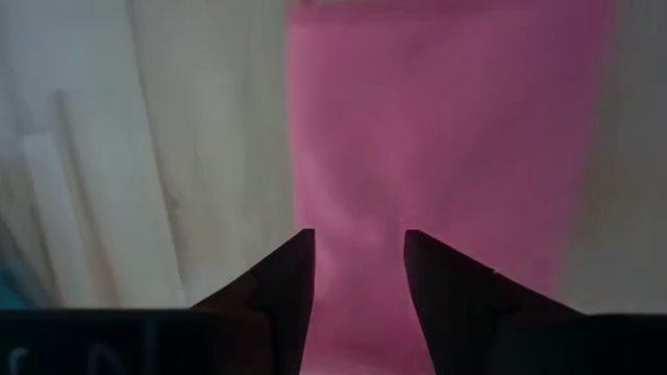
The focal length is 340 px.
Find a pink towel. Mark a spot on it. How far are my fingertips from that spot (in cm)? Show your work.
Where the fingertips would meet: pixel (367, 249), depth: about 11.0 cm
Pink towel: pixel (443, 86), depth: about 13.1 cm
Ahead = object depth - fingertip depth = 13.1 - 11.0 = 2.1 cm
Right of the fingertips: about 3.2 cm
Down from the fingertips: about -5.9 cm
Distance = sqrt(ahead^2 + right^2 + down^2) = sqrt(2.1^2 + 3.2^2 + (-5.9)^2) = 7.0 cm
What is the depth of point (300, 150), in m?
0.159
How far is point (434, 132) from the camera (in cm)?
13.6
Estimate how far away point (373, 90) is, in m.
0.141
